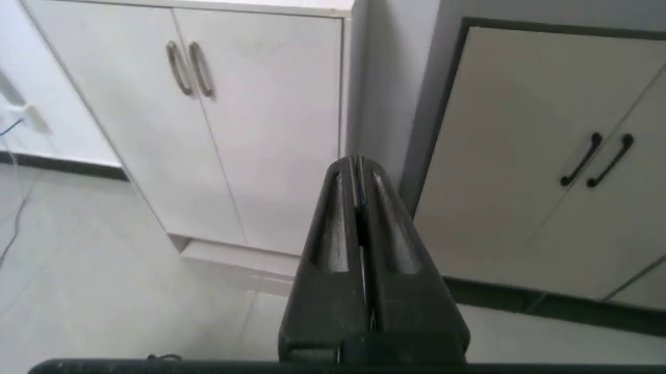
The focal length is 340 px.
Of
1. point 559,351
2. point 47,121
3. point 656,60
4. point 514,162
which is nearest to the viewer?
point 656,60

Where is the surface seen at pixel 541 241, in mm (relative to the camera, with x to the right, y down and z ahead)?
(620, 165, 985)

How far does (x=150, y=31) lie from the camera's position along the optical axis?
1.994ft

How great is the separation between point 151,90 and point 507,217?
92.5 cm

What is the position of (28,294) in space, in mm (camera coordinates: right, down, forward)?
(-921, 337, 1040)

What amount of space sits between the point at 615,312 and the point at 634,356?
13.0 centimetres

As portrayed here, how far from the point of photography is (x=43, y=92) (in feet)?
4.170

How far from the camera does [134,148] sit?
0.912 metres

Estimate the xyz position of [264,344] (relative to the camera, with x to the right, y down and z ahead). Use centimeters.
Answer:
(-19.0, 46.9, 99.7)

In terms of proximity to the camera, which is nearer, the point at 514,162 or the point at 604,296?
the point at 514,162

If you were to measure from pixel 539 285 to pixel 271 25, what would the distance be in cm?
120.4

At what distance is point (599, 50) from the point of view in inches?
20.17

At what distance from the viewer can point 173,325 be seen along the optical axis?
3.329 feet

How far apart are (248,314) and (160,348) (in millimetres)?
257

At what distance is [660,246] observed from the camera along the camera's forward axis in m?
0.907

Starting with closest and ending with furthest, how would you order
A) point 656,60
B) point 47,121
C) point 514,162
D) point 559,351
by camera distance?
1. point 656,60
2. point 514,162
3. point 559,351
4. point 47,121

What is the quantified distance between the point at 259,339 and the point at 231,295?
0.529 ft

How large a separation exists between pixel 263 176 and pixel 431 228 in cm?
50.4

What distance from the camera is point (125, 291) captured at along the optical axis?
105.7 cm

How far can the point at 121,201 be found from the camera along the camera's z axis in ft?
3.995

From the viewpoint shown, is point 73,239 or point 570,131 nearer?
point 570,131

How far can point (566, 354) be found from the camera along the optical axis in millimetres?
1004
